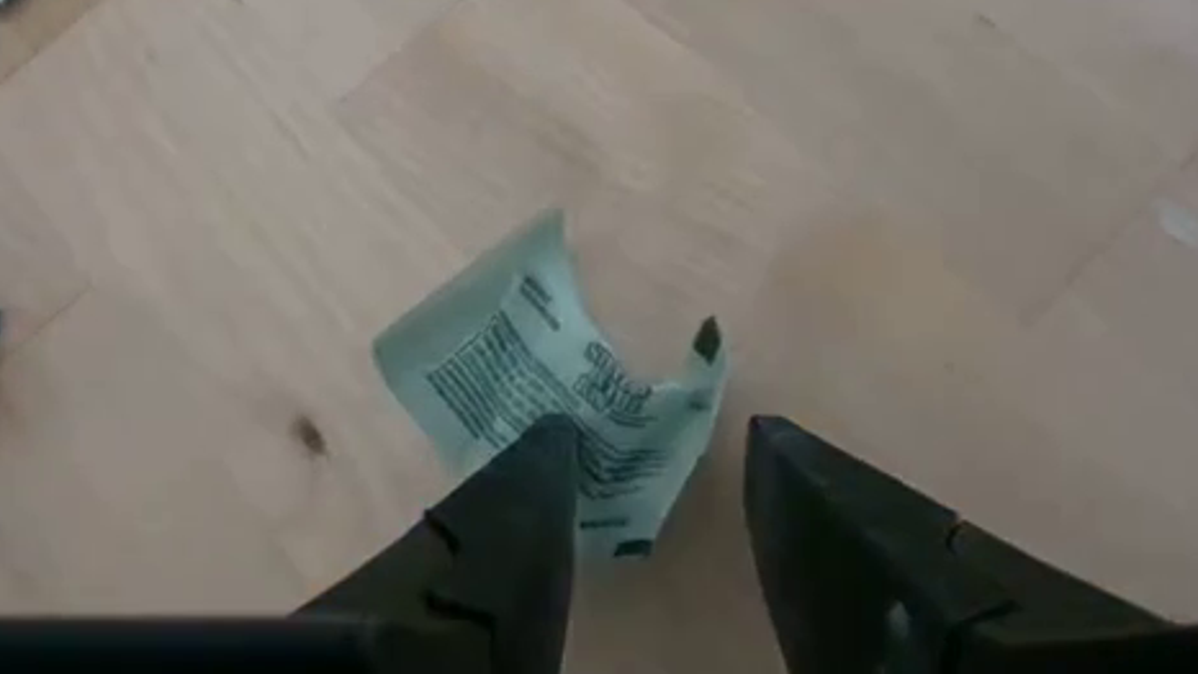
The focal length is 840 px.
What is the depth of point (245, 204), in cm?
13.2
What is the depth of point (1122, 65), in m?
0.119
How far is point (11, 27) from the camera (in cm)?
14.9
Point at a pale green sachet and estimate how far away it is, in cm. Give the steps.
Pixel: (497, 356)
Endpoints: (434, 293), (690, 469)
Size in the image = sqrt((690 - 434)^2 + (469 - 293)^2) = 311 px
Actual size ≈ 4.4 cm
Distance = focal length * actual size / size in the image = 840 * 4.4 / 311 = 11.9 cm
